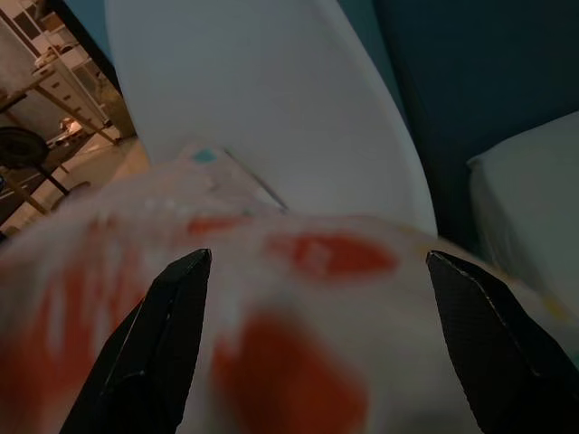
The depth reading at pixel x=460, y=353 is 9.3 cm.
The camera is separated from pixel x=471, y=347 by 8.8 cm.
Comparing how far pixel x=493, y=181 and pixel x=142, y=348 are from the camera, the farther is pixel x=493, y=181.
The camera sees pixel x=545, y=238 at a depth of 40.1 cm.
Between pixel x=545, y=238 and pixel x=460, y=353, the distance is 38.9 cm.
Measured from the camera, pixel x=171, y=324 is 7.8 cm away.
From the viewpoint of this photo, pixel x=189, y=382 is 8.9 cm away.
